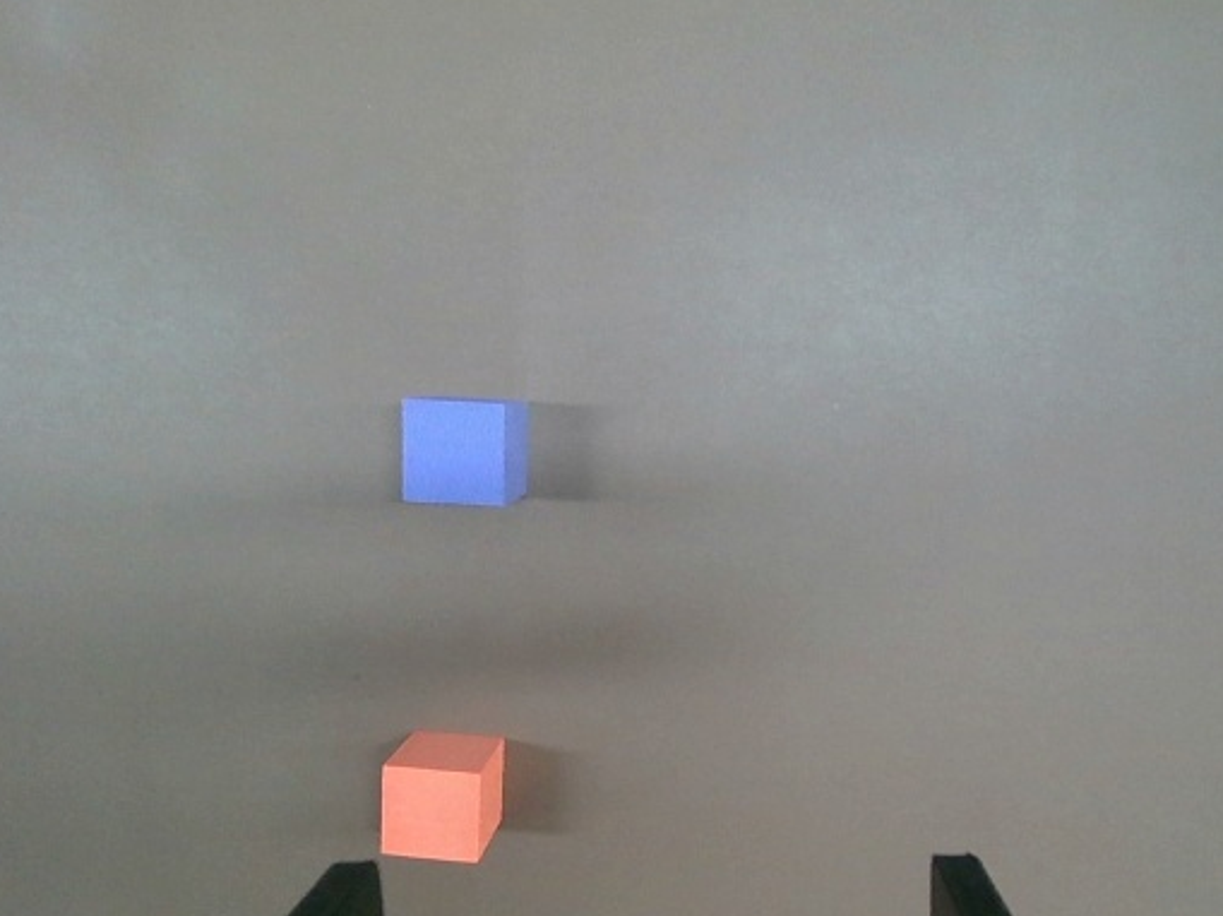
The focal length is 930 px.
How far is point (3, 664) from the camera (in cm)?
62.8
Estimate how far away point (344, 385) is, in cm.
58.8
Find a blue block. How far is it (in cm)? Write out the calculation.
Pixel: (464, 445)
Opposite edges: (404, 451), (527, 451)
Size in pixels = 527 - 404 = 123 px
Actual size: about 7.1 cm
Distance from the camera = focal length * actual size / size in pixels = 930 * 7.1 / 123 = 53.7 cm
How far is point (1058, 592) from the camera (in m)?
0.600
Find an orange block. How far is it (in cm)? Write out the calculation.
Pixel: (443, 777)
Opposite edges: (439, 858), (444, 733)
Size in pixels = sqrt((444 - 439)^2 + (858 - 733)^2) = 125 px
Actual size: about 8.0 cm
Distance from the camera = focal length * actual size / size in pixels = 930 * 8.0 / 125 = 59.5 cm
